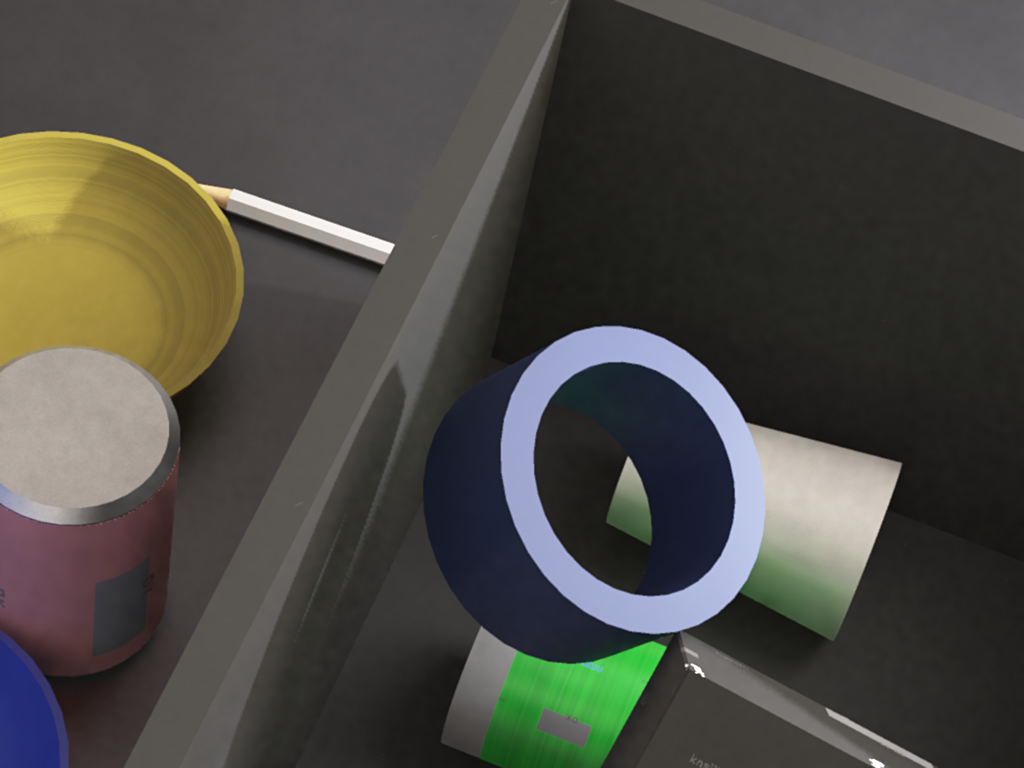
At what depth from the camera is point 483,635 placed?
41.88 inches

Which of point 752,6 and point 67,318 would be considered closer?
point 67,318

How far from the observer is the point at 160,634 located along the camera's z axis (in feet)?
3.672

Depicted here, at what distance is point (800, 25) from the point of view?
1341 mm

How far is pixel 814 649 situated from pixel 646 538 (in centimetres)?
7.9

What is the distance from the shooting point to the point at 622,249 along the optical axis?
3.709 ft

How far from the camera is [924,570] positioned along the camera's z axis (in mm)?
1179

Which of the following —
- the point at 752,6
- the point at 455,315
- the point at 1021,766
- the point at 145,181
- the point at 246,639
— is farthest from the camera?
the point at 752,6

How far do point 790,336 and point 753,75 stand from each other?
13.3cm

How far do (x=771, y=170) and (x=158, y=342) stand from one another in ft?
0.870

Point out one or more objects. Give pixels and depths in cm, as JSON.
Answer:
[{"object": "can", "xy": [84, 506], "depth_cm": 101.7}]

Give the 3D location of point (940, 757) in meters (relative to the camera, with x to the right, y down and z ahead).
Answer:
(0.159, 0.139, 1.131)

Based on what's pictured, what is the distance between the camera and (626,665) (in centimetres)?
106.4

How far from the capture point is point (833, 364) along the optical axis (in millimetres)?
1138

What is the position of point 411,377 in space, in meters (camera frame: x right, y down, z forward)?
(-0.033, -0.002, 1.005)

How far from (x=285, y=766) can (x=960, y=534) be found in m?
0.293

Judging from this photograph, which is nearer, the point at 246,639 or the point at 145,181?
the point at 246,639

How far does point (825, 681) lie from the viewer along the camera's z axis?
114.3 centimetres
